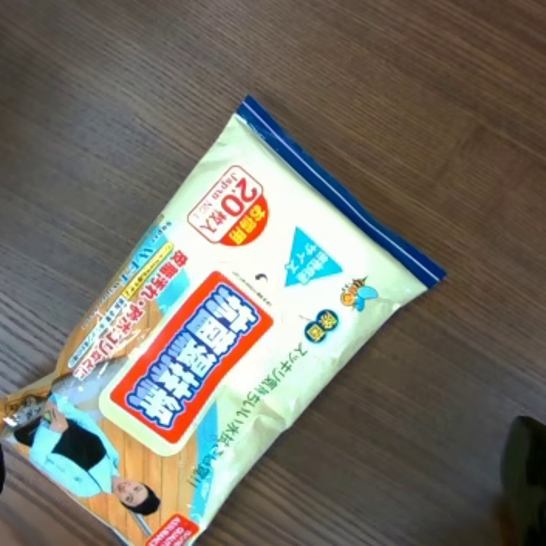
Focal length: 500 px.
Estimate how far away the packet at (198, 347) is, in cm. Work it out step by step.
True size ≈ 20.8 cm
Edges: (67, 493), (342, 189)
Size in pixels = √((342 - 67)² + (493 - 189)²) = 410 px
Distance from the camera = focal length · true size / size in pixels = 500 · 20.8 / 410 = 25.4 cm
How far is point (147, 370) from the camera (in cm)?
24.9
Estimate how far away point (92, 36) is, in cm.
27.0
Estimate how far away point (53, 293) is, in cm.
28.8
